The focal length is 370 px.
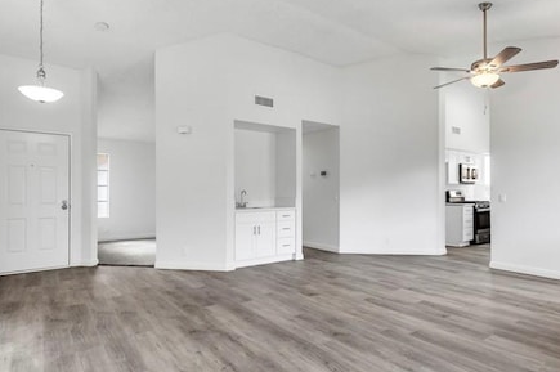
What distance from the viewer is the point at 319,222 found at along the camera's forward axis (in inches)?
286

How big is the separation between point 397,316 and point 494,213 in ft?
9.53

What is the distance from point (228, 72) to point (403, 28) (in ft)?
8.23

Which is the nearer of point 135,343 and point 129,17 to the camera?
point 135,343

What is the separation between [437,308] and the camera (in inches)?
140

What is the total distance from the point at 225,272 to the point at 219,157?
5.29 feet

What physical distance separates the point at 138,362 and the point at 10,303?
2360 mm

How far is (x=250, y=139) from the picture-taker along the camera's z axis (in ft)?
22.1

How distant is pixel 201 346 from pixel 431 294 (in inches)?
104

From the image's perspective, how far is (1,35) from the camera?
16.2 feet

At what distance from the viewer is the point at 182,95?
547 centimetres

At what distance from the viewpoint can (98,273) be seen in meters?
5.34

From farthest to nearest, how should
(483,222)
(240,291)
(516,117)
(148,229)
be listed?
(148,229) → (483,222) → (516,117) → (240,291)

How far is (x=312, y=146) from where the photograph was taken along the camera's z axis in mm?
7455

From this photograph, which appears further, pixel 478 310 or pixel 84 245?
pixel 84 245

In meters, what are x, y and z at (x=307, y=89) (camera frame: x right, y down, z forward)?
(0.47, -1.63, 6.28)

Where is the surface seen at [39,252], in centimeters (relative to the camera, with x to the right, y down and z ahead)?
(-357, 100, 557)

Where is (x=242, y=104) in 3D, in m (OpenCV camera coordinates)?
(-0.54, -1.18, 5.46)

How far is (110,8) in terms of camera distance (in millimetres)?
4403

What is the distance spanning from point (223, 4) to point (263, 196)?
3.38 metres

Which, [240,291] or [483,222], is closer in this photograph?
[240,291]

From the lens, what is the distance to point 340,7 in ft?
14.6

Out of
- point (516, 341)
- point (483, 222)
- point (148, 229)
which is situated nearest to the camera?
point (516, 341)
